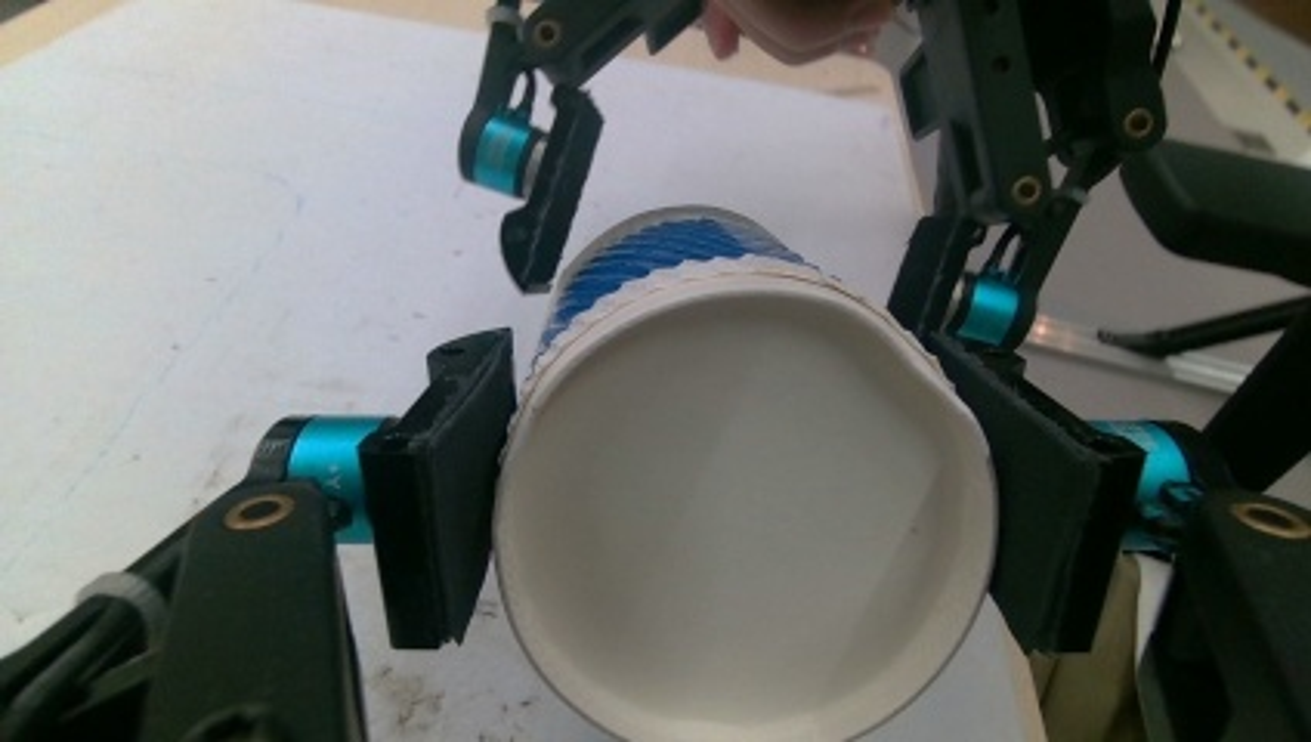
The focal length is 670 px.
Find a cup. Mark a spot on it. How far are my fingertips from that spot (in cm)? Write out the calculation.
Where the fingertips would meet: pixel (713, 414), depth ≈ 11.4 cm
Cup: pixel (743, 511), depth ≈ 8.2 cm
Forward = object depth - fingertip depth = 8.2 - 11.4 = -3.2 cm
Right of the fingertips ≈ 0.1 cm
Down from the fingertips ≈ 1.0 cm
Total distance = √(forward² + right² + down²) = √((-3.2)² + 0.1² + 1.0²) = 3.4 cm
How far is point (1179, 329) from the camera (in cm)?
126.7
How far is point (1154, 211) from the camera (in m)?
0.315
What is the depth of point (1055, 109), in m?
0.132
